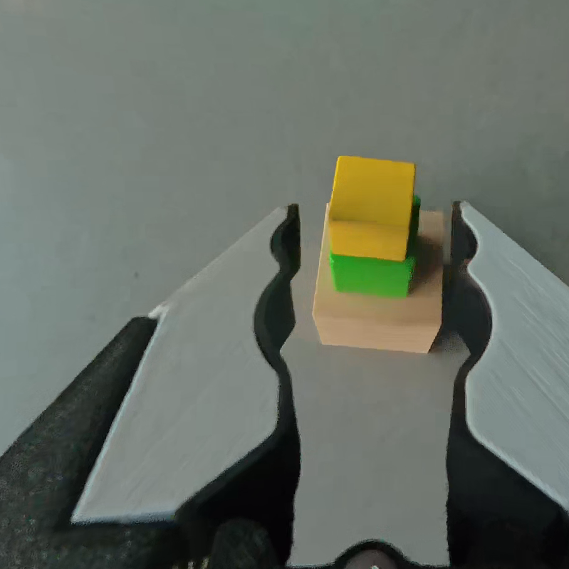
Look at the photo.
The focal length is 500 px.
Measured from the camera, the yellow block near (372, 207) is 5.9 inches away.
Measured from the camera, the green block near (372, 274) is 7.0 inches away.
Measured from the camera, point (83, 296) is 10.8 inches away.
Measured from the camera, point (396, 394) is 9.1 inches away.
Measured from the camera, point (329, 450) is 9.0 inches away.
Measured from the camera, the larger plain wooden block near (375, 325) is 8.0 inches away.
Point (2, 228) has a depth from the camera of 11.6 inches.
